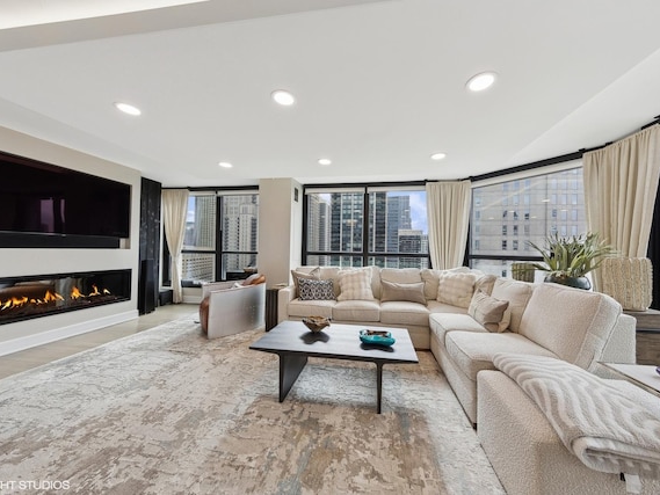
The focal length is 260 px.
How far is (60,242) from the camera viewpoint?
11.0 feet

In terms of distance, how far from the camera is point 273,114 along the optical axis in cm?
207

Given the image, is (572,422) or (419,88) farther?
(419,88)

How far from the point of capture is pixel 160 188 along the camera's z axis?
16.5ft

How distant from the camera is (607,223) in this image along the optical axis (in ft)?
8.14

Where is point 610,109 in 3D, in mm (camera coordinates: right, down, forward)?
(2322, -1138, 1975)

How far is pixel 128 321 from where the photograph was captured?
410 centimetres

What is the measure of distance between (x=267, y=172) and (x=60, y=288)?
3.04m

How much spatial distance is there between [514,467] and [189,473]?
157cm

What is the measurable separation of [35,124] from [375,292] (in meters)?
4.11

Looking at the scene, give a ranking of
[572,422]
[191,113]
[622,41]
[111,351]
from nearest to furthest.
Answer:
1. [572,422]
2. [622,41]
3. [191,113]
4. [111,351]

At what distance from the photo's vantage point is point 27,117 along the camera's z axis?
2.57 meters

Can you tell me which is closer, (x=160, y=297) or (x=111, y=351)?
(x=111, y=351)

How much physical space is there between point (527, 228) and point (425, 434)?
3.12 m

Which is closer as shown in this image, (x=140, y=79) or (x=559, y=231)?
(x=140, y=79)

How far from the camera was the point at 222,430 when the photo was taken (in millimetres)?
1658

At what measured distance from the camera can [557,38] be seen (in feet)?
3.89

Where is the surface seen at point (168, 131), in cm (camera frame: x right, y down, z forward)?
(-149, -108, 251)

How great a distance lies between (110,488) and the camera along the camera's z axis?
129cm

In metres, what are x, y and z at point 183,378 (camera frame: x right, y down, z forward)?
(-1.25, 1.14, 2.32)

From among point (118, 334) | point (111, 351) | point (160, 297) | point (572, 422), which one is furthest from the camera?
point (160, 297)

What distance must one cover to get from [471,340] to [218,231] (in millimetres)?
4901

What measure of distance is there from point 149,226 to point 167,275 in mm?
1224
